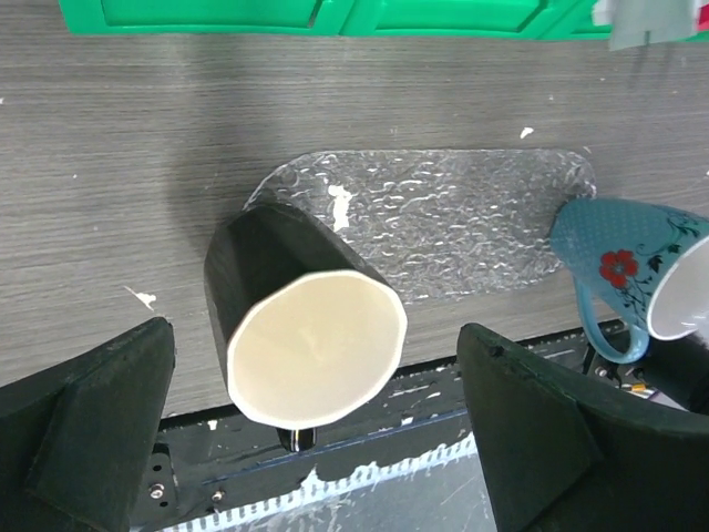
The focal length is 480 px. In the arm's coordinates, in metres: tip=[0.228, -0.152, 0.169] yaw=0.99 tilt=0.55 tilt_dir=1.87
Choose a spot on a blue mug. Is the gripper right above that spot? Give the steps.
Blue mug: pixel (656, 257)
Where the gripper would land: (219, 190)
Offset right in the image ≈ 0.245 m
Offset up in the image ≈ -0.041 m
Image right, in the arm's axes = (cos(yaw), sin(yaw)) = (cos(0.99), sin(0.99)) = (0.549, 0.836)
Image up, in the arm's axes = (-sin(yaw), cos(yaw)) = (-0.836, 0.549)
Move = offset right × image right + offset up × image up = 0.245 × (0.549, 0.836) + (-0.041) × (-0.836, 0.549) = (0.169, 0.182) m
Goal = tip + move = (0.228, -0.152) + (0.169, 0.182) = (0.397, 0.030) m
Distance to move = √(0.169² + 0.182²) = 0.248 m
Lined up (within 0.02 m)? 0.248 ≥ 0.02, so no
